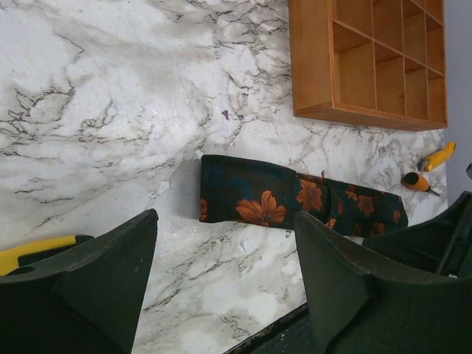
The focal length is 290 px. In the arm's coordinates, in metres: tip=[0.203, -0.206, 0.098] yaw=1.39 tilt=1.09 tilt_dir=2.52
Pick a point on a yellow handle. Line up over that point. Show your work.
Yellow handle: at (9, 256)
Spot straight below the gripper: (156, 211)
Offset right in the picture ≈ -0.087 m
Offset up in the picture ≈ -0.021 m
Picture right, in the arm's axes = (cos(yaw), sin(yaw)) = (cos(1.39), sin(1.39)) = (0.180, 0.984)
Picture up, in the arm's axes = (-sin(yaw), cos(yaw)) = (-0.984, 0.180)
Move = offset right × picture right + offset up × picture up = -0.087 × (0.180, 0.984) + (-0.021) × (-0.984, 0.180) = (0.005, -0.089) m
New position = tip + move = (0.203, -0.206) + (0.005, -0.089) = (0.208, -0.295) m
Length of the move = √(0.005² + (-0.089)²) = 0.089 m
Lined up already (within 0.02 m)? 0.089 ≥ 0.02, so no
